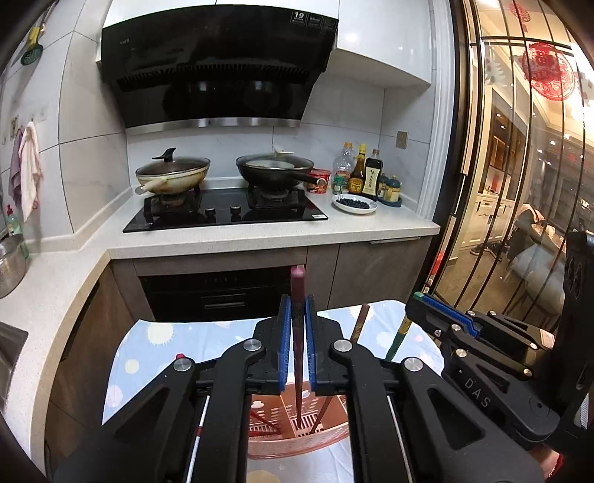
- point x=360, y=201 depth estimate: 99.5 centimetres
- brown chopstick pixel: x=359, y=323
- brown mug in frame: N
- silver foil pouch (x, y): no silver foil pouch in view
